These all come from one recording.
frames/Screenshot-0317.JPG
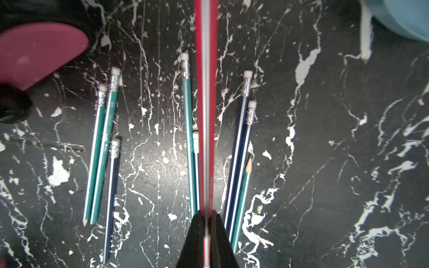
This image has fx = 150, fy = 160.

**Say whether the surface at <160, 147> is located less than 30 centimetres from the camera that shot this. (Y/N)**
Y

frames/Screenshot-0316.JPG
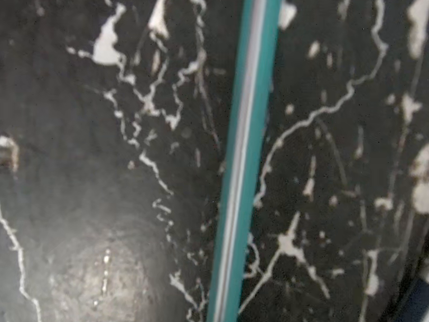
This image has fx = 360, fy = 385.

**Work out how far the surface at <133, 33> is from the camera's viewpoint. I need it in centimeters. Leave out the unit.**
7.7

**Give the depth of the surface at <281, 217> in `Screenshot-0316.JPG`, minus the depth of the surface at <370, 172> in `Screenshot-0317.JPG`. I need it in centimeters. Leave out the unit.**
-6.9

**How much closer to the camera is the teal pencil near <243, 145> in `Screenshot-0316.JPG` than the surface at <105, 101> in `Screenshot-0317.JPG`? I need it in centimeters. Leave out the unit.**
7.2

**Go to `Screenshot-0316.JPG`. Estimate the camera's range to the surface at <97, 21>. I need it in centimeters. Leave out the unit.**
7.7

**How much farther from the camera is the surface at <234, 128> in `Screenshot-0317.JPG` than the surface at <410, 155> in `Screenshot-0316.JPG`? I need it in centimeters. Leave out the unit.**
7.1

